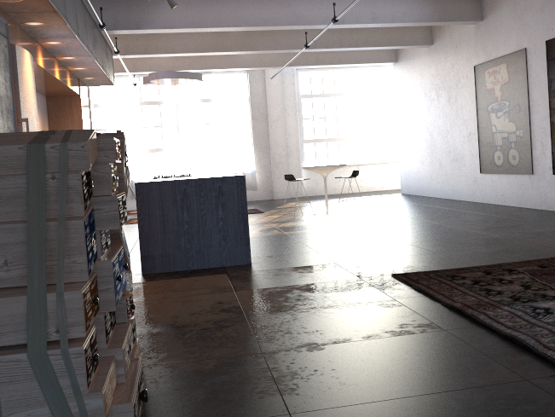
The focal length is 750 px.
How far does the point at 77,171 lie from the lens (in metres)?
3.07

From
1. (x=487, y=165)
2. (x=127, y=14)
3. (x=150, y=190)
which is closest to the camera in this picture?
(x=150, y=190)

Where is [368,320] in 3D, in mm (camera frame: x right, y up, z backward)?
(602, -735, -4953)

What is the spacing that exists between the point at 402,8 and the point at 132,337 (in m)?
10.8

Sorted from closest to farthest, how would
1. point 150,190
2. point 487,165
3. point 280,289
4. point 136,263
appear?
point 280,289 < point 150,190 < point 136,263 < point 487,165

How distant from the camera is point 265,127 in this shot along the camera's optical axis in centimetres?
2192

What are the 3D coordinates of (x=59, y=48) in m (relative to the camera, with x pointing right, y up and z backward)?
(-2.78, 2.06, -9.97)

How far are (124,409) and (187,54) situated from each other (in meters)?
13.7

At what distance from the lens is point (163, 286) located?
7123mm

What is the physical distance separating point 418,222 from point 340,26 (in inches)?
166

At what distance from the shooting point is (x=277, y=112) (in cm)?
2181

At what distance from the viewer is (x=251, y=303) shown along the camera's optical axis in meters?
5.92

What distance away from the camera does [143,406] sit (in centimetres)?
358

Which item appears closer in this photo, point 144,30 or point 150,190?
point 150,190

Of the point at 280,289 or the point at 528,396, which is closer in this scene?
the point at 528,396

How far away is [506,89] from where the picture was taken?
13008 millimetres

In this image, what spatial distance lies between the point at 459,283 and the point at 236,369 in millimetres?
2477

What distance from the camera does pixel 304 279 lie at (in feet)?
22.6

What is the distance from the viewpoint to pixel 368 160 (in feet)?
74.3

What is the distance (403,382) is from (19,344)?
1694 mm

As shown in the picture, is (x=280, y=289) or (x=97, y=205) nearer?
(x=97, y=205)

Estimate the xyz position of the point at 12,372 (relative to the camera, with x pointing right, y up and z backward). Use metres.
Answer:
(-0.92, -0.57, -2.78)

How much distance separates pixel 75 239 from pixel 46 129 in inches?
414
